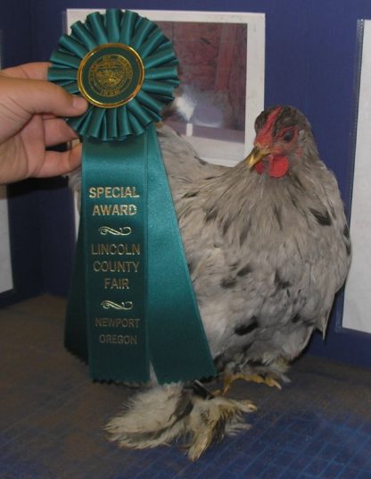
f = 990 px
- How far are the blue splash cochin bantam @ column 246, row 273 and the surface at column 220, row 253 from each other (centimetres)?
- 2.6 cm
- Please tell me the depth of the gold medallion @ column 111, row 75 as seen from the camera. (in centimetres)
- 80.0 cm
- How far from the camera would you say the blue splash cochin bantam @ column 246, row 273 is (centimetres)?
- 78.5 cm
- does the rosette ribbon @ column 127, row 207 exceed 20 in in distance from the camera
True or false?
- true
